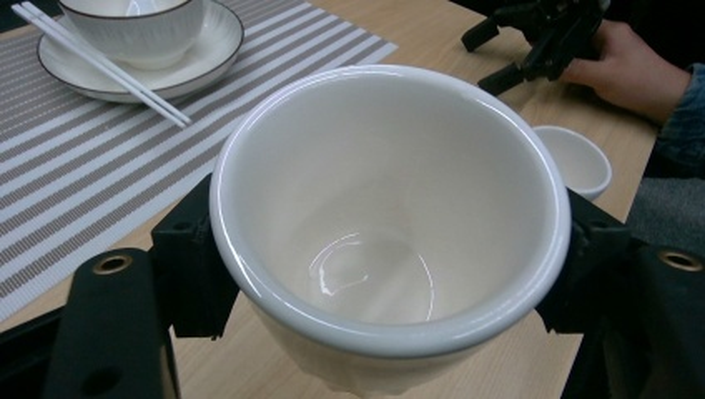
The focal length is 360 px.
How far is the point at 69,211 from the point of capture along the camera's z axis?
26.3cm

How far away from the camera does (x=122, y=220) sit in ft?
0.861

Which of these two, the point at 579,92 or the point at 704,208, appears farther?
the point at 704,208

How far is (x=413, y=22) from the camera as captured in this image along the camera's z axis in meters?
0.474

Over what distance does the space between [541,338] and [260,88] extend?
1.063 ft

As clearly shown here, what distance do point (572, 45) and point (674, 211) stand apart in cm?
123.8

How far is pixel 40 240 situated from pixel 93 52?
0.171m

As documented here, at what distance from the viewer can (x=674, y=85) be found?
0.350 metres

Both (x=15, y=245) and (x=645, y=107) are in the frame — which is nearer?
(x=15, y=245)

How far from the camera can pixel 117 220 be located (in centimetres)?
26.2

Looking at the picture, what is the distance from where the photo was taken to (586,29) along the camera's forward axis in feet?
1.108

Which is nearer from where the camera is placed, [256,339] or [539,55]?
[256,339]

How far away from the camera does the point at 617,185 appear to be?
330 mm

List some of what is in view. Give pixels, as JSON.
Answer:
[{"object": "glossy white cup", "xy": [391, 216]}]

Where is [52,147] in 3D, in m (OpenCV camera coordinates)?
(-0.250, -0.044, 0.298)

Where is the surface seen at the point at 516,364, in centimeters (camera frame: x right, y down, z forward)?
(10.3, 10.4, 22.7)

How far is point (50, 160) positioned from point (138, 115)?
0.077 metres

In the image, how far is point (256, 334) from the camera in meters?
0.224
